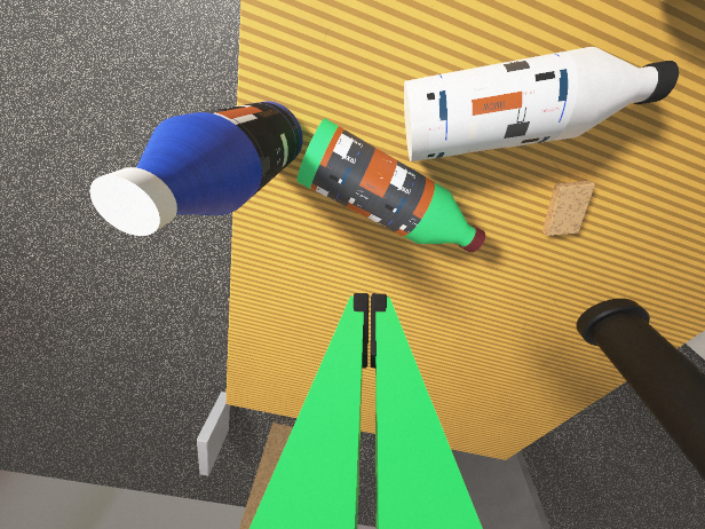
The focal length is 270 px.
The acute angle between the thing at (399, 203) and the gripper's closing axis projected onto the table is 28°.
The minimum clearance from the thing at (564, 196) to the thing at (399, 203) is 3.5 inches.
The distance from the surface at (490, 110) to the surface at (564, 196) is 6.5 inches.
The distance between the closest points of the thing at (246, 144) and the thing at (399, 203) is 0.6 inches.
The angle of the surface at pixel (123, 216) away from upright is 90°.
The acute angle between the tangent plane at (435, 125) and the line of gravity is 89°.
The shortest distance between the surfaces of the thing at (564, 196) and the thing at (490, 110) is 2.5 inches.
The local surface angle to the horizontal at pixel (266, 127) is 90°.
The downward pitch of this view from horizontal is 55°.
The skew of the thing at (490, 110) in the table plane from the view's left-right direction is 11°.
